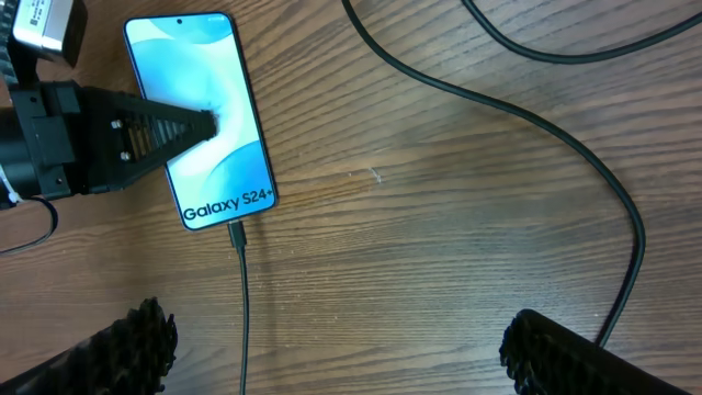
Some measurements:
What's the tool-frame vertical offset between the gripper's line and the phone at pixel (183, 47)?
Answer: up by 6.2 cm
side-to-side offset of the phone at pixel (183, 47) from fingertips
Answer: left by 12.4 cm
If we only count the gripper's forward direction, how far is the phone at pixel (183, 47) from the fingertips?
Answer: approximately 21.4 cm
